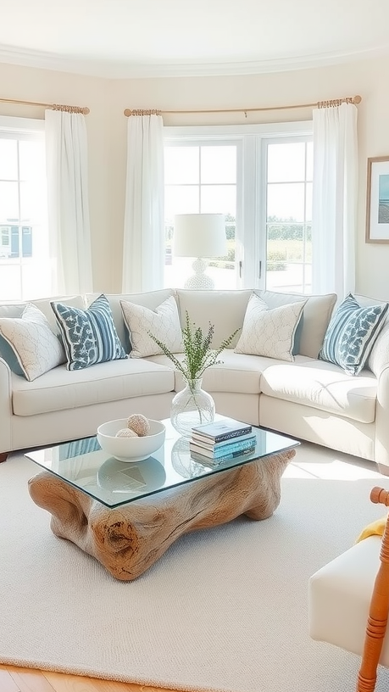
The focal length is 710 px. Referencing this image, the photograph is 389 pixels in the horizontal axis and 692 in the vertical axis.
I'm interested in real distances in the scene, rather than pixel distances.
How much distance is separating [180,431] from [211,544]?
53 centimetres

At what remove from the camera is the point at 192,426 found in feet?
10.9

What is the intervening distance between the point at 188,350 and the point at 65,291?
2.85 metres

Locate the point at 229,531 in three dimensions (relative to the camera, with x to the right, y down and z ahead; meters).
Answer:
(0.16, 0.84, 3.27)

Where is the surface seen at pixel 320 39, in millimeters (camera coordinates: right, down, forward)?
(894, -2168, 4982)

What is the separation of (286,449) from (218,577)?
66cm

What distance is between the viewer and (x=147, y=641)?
7.88 ft

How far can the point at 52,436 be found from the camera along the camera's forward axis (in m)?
4.26

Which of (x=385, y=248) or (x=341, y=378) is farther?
(x=385, y=248)

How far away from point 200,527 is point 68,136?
12.3 feet

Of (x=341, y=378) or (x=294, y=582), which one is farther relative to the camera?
(x=341, y=378)

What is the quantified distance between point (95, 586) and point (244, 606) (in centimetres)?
58

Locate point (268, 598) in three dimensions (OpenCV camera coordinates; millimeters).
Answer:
(277, 945, 2691)

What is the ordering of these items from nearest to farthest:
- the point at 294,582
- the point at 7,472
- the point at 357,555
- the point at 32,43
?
the point at 357,555 → the point at 294,582 → the point at 7,472 → the point at 32,43

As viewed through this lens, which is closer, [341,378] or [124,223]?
[341,378]

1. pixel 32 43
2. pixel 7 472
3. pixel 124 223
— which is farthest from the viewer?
pixel 124 223

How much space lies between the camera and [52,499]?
299cm

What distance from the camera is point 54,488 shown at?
2.98 metres

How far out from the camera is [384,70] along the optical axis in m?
5.17

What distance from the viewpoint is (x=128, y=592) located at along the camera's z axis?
2714 millimetres

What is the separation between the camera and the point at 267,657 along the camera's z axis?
232 cm

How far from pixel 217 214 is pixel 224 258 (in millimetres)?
728

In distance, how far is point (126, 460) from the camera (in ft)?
9.88
